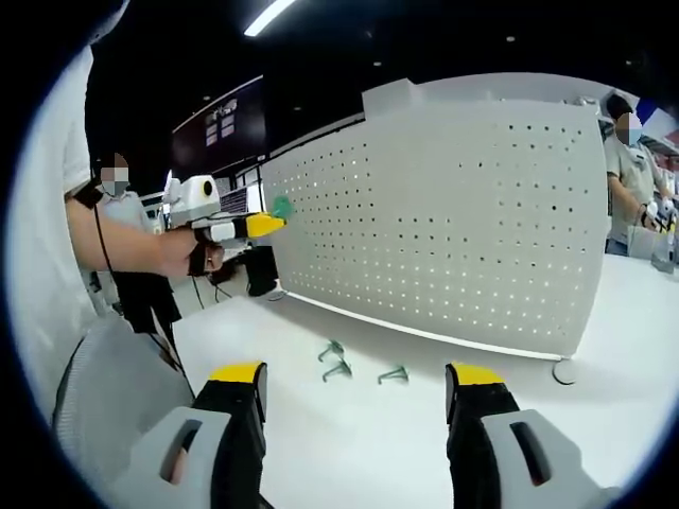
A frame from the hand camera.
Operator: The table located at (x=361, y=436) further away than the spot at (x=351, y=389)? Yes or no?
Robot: no
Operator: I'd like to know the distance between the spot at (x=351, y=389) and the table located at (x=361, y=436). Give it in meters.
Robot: 0.081m
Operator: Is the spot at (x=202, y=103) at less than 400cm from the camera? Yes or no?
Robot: yes
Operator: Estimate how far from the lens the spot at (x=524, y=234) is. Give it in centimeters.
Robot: 22.9cm
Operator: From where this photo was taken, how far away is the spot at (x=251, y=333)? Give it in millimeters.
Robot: 435mm
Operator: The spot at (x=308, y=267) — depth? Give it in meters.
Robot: 0.526m
